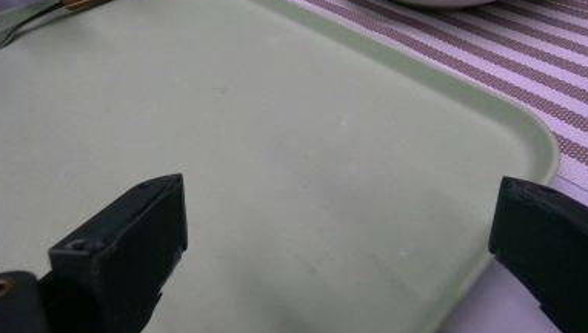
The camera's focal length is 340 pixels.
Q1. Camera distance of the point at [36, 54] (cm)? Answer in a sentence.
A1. The point at [36, 54] lies at roughly 25.7 centimetres from the camera.

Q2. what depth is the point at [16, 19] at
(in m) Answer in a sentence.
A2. Along the camera's viewing axis, the point at [16, 19] is 0.281 metres out.

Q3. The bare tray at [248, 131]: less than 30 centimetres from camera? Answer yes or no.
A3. Yes.

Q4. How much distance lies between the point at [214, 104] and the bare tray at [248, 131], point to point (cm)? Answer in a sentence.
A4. A straight line from the point at [214, 104] to the bare tray at [248, 131] would be 3.4 centimetres long.

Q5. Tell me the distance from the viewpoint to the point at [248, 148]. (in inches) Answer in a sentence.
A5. The point at [248, 148] is at a depth of 6.9 inches.

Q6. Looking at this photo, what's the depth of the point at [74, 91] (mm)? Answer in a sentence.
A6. The point at [74, 91] has a depth from the camera of 224 millimetres.

